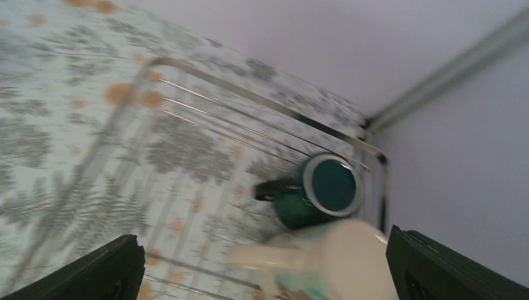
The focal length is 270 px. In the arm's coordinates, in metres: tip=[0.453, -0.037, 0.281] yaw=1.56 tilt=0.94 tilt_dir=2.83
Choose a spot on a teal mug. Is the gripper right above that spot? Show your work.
Teal mug: at (324, 187)
Going straight down, the gripper lands at: (193, 267)
Gap right in the picture ~ 0.118 m
Gap up in the picture ~ 0.078 m
Picture right, in the arm's axes = (cos(yaw), sin(yaw)) = (cos(1.56), sin(1.56)) = (0.011, 1.000)
Picture up, in the arm's axes = (-sin(yaw), cos(yaw)) = (-1.000, 0.011)
Move = gap right * picture right + gap up * picture up = 0.118 * (0.011, 1.000) + 0.078 * (-1.000, 0.011) = (-0.077, 0.119) m
Goal = tip + move = (0.453, -0.037) + (-0.077, 0.119) = (0.376, 0.082) m
Length of the move = sqrt((-0.077)**2 + 0.119**2) = 0.142 m
Lined up (within 0.02 m)? 0.142 >= 0.02, so no
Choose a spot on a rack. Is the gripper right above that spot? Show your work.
Rack: at (252, 95)
Going straight down, the gripper lands at: (193, 267)
Gap right in the picture ~ 0.063 m
Gap up in the picture ~ 0.258 m
Picture right, in the arm's axes = (cos(yaw), sin(yaw)) = (cos(1.56), sin(1.56)) = (0.011, 1.000)
Picture up, in the arm's axes = (-sin(yaw), cos(yaw)) = (-1.000, 0.011)
Move = gap right * picture right + gap up * picture up = 0.063 * (0.011, 1.000) + 0.258 * (-1.000, 0.011) = (-0.257, 0.066) m
Goal = tip + move = (0.453, -0.037) + (-0.257, 0.066) = (0.196, 0.029) m
Length of the move = sqrt((-0.257)**2 + 0.066**2) = 0.265 m
Lined up (within 0.02 m)? 0.265 >= 0.02, so no
